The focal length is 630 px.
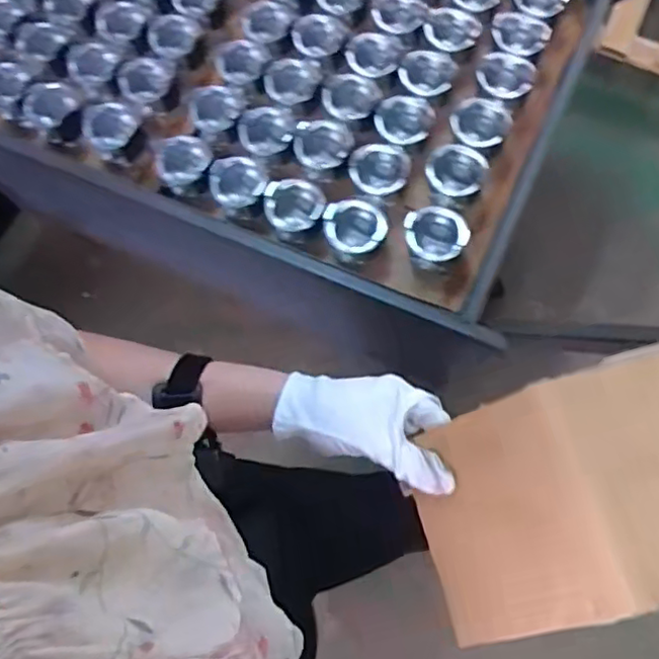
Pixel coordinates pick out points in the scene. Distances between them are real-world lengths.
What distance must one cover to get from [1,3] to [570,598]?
1.183 meters

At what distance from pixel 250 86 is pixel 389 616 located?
1.044 m

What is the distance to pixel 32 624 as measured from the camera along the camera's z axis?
236 millimetres

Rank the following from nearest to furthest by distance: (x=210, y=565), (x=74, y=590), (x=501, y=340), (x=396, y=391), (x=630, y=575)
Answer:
1. (x=74, y=590)
2. (x=210, y=565)
3. (x=630, y=575)
4. (x=396, y=391)
5. (x=501, y=340)

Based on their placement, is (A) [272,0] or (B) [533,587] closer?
(B) [533,587]

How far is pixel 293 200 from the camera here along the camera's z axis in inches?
37.29

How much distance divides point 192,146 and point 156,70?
15.9 centimetres

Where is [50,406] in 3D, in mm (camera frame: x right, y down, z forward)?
(-113, 31, 267)

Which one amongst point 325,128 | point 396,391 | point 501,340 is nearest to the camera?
point 396,391

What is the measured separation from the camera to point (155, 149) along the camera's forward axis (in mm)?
1004

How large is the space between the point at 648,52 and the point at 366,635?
158.0 cm

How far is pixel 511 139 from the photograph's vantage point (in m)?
1.014

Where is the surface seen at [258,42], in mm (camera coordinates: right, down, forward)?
(-115, -469, 1021)

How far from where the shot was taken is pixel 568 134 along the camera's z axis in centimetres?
179.2

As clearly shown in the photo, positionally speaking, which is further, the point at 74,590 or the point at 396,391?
the point at 396,391

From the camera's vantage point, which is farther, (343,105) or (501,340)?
(343,105)

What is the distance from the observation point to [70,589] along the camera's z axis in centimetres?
26.0

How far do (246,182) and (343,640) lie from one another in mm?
926

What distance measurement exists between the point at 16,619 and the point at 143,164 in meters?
0.888

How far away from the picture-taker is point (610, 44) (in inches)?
62.65

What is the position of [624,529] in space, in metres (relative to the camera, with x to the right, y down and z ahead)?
(0.179, 0.122, 0.376)

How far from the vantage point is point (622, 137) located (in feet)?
5.658

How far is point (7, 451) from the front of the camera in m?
0.242
